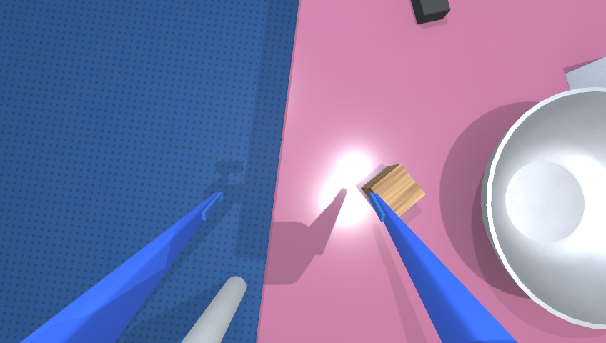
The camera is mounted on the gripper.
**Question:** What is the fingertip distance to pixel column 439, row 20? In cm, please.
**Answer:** Looks like 19.9 cm.

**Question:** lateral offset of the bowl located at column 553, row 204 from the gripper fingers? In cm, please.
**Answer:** 20.9 cm to the right to line up with the bowl located at column 553, row 204.

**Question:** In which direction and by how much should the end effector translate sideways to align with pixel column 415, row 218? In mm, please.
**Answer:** Should be 96 mm to the right.

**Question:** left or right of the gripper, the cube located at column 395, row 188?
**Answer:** Right, that's it.

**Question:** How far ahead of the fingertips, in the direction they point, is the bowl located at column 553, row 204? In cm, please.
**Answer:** I'd say 4.6 cm.

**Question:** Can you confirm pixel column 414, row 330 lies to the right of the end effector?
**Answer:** yes

